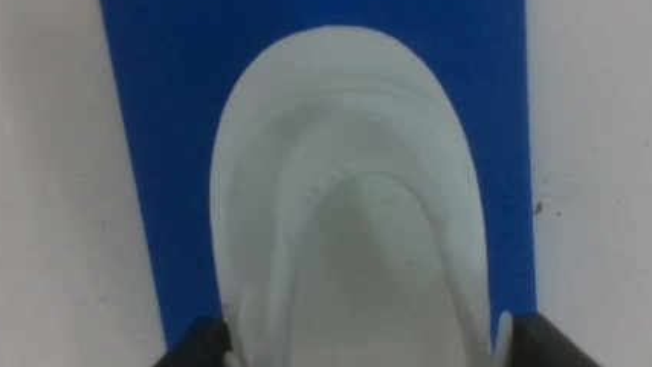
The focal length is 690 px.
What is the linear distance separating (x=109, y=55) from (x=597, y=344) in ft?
0.48

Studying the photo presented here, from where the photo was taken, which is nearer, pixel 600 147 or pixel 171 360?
pixel 171 360

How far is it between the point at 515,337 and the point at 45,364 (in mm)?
140

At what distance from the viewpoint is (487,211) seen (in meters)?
0.17

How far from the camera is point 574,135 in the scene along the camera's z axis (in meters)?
0.17

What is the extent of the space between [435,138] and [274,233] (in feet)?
0.15

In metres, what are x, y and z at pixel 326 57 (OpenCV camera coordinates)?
(0.000, -0.030, 0.167)

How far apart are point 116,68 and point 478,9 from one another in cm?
9.0

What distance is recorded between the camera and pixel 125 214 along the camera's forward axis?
0.19 meters

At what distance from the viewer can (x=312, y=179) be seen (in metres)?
0.16

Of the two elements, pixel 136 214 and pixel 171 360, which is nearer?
pixel 171 360

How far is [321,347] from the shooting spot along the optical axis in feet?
0.51

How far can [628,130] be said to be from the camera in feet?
0.54

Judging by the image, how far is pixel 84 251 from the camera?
18.8 centimetres

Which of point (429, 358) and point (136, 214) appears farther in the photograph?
point (136, 214)

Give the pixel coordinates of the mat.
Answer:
[161, 80]

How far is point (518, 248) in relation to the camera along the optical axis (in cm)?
17.6

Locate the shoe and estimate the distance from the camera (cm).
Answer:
[351,233], 15.5 cm

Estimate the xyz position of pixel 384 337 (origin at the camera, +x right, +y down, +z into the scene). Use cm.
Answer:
(1.3, 3.4, 15.3)
